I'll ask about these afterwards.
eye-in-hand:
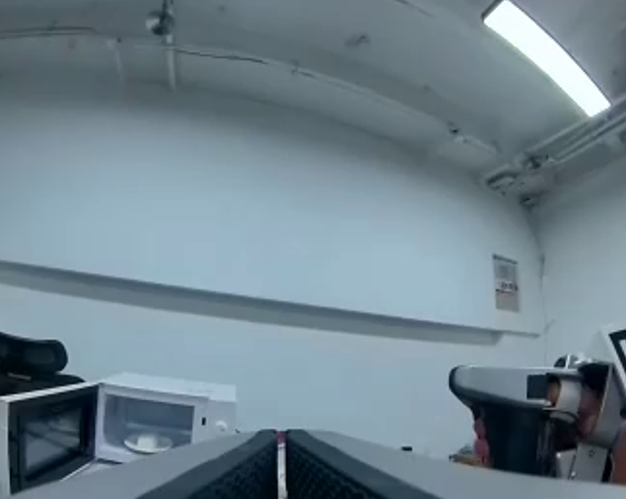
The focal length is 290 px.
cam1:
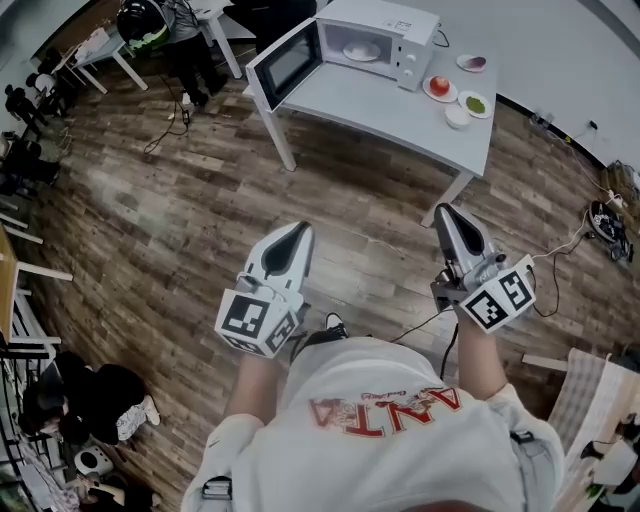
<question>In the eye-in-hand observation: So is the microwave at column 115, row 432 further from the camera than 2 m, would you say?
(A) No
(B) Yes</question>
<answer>A</answer>
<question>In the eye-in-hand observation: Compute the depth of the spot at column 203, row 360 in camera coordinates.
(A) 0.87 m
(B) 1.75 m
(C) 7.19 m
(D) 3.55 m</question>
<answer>B</answer>
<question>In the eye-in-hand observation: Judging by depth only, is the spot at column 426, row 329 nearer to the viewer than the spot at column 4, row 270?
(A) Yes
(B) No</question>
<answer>B</answer>
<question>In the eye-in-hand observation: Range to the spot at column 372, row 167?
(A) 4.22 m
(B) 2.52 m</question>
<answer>B</answer>
